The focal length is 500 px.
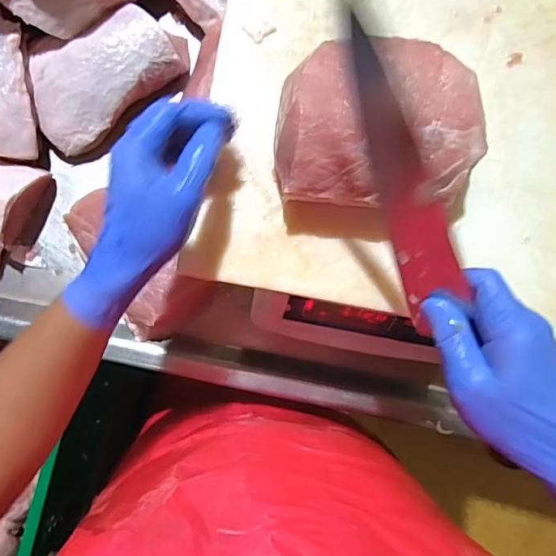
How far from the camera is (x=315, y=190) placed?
0.358 metres

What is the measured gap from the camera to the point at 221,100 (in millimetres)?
401

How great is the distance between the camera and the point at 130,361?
0.522m

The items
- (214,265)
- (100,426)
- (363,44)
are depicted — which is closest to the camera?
(363,44)

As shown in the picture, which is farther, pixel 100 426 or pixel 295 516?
pixel 100 426

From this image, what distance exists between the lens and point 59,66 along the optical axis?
1.675 feet

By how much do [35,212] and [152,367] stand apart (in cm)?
22.8

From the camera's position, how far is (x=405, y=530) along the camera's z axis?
303mm

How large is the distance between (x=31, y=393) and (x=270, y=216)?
21.6 cm

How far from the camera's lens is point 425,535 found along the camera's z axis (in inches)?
12.05

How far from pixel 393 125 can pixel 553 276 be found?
20.7 centimetres

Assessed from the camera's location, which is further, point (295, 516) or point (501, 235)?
point (501, 235)

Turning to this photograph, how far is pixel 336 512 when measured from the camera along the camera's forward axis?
0.292m

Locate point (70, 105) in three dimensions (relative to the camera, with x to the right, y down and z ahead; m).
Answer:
(-0.227, -0.187, 0.517)

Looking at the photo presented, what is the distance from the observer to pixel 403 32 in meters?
0.422

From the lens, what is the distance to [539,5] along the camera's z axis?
16.81 inches

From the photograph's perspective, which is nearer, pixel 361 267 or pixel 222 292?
pixel 361 267

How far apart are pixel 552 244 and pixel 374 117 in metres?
0.207

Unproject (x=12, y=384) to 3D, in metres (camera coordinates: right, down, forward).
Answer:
(-0.175, 0.070, 0.309)

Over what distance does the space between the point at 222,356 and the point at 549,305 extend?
326 mm

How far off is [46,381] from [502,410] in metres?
0.289

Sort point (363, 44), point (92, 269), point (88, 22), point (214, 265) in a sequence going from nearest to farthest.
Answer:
point (363, 44) → point (92, 269) → point (214, 265) → point (88, 22)

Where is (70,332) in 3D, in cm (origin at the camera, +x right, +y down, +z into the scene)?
(-13.8, 3.6, 31.4)
